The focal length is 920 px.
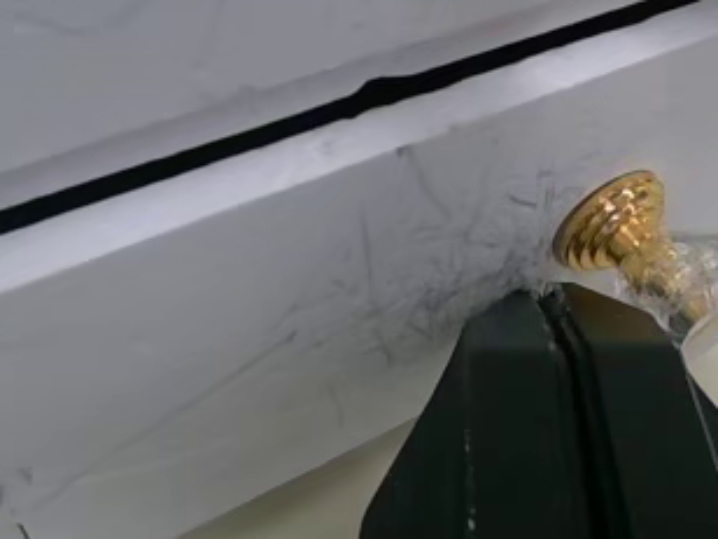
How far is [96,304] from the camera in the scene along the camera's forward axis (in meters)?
0.070

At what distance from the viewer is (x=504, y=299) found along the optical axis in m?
0.088

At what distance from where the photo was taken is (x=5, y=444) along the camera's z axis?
77 millimetres

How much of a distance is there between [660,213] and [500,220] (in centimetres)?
2.0

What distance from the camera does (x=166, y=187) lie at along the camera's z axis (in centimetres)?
6.9

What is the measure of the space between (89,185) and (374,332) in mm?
31

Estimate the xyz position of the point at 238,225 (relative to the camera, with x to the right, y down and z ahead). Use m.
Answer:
(-0.009, -0.003, 0.071)

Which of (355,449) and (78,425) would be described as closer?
(78,425)

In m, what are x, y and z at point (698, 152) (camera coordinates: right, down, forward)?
(0.036, -0.012, 0.094)

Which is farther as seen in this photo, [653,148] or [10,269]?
[653,148]

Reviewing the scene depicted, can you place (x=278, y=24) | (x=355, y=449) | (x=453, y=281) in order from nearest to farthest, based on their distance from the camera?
(x=278, y=24)
(x=453, y=281)
(x=355, y=449)

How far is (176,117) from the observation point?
0.218 ft

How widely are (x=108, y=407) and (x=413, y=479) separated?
0.027 meters

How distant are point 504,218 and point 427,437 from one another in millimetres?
23

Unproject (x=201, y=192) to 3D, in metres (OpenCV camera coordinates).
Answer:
(-0.012, -0.006, 0.070)

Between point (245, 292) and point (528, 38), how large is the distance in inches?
1.24

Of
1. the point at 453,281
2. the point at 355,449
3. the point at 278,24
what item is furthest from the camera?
the point at 355,449

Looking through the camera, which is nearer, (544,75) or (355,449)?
(544,75)

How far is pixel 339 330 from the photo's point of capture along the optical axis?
86mm

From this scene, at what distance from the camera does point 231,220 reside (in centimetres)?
7.0

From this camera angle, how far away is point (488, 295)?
93mm

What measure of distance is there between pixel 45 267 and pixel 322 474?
5.6 centimetres

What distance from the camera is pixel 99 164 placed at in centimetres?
6.6
